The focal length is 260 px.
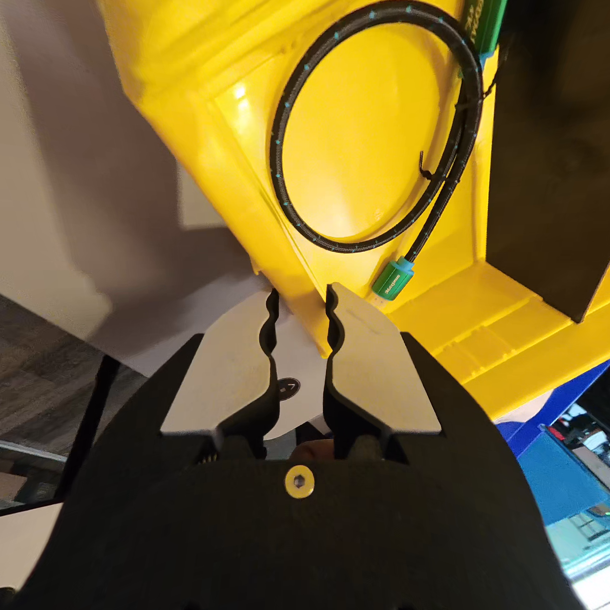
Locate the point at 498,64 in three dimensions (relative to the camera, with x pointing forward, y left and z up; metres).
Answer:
(0.129, -0.097, 0.121)

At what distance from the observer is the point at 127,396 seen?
4.303 feet

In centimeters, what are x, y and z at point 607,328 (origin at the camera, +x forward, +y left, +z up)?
(16.3, -19.2, -1.5)

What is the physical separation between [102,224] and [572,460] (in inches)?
27.25

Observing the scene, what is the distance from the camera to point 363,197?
14.9cm

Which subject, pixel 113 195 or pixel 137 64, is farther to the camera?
pixel 113 195

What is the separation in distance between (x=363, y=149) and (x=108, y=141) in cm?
11.7

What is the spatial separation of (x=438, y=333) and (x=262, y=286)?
0.14 metres

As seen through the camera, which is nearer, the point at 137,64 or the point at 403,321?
the point at 137,64

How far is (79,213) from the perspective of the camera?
117 millimetres

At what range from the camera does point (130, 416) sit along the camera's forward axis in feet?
0.22

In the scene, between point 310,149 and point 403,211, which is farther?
point 403,211

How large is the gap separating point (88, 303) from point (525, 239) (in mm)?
268

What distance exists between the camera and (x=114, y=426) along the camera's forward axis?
6.4 centimetres

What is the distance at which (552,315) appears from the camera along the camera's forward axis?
17.5 cm

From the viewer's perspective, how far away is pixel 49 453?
138.6 cm

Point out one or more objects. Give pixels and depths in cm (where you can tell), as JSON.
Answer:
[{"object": "coiled black braided cable", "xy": [280, 138]}, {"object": "dark divider", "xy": [548, 165], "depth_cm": 13.4}, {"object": "yellow bin", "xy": [204, 109], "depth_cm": 7.4}]

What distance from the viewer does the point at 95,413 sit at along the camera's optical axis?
0.44 meters
